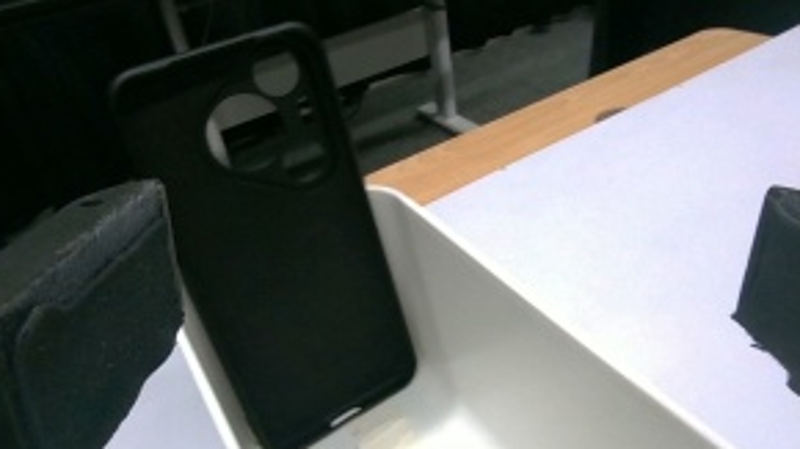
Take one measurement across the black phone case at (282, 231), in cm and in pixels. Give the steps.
Physical span ≈ 16.4 cm
Edges: (202, 47), (360, 411)
Span in the image = sqrt((360 - 202)^2 + (411 - 47)^2) = 397 px
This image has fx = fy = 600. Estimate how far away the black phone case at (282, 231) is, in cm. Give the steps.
Distance from the camera = focal length * physical span / span in the image = 600 * 16.4 / 397 = 24.8 cm
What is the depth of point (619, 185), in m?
0.405
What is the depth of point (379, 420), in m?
0.263
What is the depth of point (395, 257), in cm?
25.9
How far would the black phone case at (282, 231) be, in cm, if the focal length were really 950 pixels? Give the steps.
Distance from the camera = focal length * physical span / span in the image = 950 * 16.4 / 397 = 39.2 cm
